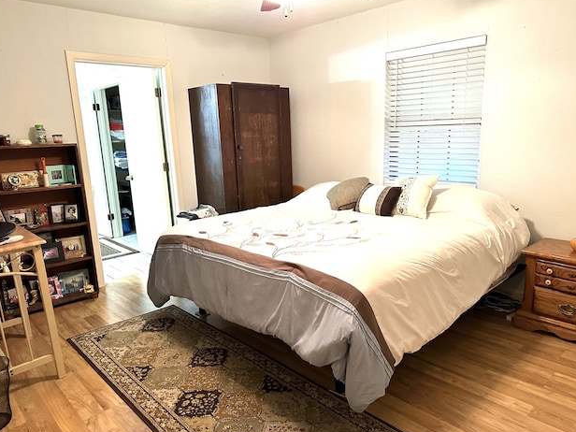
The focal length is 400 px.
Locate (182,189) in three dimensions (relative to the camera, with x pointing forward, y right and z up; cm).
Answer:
(435, -114, 29)

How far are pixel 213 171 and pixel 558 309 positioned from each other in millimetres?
3172

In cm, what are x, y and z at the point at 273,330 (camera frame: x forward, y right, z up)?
(209, -8, -60)

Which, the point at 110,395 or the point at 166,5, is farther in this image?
the point at 166,5

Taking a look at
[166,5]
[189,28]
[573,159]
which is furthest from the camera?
[189,28]

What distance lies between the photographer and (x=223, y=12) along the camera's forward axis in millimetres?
3691

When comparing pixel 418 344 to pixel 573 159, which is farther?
pixel 573 159

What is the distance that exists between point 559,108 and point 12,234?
370 centimetres

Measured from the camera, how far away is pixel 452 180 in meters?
3.52

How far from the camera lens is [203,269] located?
2560 mm

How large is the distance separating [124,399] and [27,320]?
3.35 ft

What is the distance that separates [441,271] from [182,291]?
169 centimetres

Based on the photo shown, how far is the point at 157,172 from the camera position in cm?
446

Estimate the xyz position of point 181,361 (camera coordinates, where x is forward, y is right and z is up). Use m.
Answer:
(2.52, -0.67, -0.91)

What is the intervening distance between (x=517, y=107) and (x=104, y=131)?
5011 millimetres

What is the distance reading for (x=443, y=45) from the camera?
3359 mm

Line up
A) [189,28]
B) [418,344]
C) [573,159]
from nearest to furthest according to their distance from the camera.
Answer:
[418,344] < [573,159] < [189,28]

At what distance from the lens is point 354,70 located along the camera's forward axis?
13.2 feet

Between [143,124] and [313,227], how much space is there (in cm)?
269

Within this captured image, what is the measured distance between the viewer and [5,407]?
2070 mm

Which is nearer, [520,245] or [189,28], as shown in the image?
[520,245]

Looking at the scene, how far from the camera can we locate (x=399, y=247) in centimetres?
225

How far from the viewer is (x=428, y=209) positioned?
3.13 m
